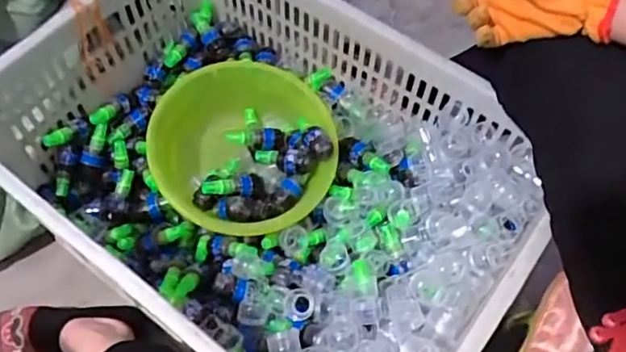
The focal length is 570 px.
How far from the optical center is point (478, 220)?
1.990ft

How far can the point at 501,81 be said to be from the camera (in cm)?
58.1

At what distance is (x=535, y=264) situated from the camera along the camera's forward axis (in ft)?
1.756

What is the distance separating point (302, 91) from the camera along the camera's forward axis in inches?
31.09

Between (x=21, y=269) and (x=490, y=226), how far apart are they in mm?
706

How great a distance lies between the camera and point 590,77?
1.797ft

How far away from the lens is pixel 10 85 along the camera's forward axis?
69.7 cm

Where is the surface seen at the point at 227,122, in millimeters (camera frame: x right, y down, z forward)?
(-122, -77, 814)

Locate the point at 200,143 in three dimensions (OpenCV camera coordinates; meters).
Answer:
(-0.163, -0.047, 0.823)

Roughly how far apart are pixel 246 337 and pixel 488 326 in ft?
0.859

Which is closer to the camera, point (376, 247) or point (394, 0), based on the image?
point (376, 247)

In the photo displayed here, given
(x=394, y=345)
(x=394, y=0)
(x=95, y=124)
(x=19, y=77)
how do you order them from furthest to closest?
(x=394, y=0), (x=95, y=124), (x=19, y=77), (x=394, y=345)

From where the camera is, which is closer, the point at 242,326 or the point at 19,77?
the point at 242,326

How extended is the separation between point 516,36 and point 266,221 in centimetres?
33.9

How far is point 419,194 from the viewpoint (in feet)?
2.190

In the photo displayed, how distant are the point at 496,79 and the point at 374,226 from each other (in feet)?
0.742

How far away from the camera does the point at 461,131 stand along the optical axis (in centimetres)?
68.2

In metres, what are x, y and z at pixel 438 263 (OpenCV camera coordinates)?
(0.131, 0.091, 0.593)

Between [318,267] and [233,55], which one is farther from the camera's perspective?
[233,55]

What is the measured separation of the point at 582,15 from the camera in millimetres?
514

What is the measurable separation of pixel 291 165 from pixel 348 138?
9.3 centimetres

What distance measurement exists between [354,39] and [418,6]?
45.2 cm

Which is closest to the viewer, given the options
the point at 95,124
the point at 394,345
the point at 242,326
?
the point at 394,345
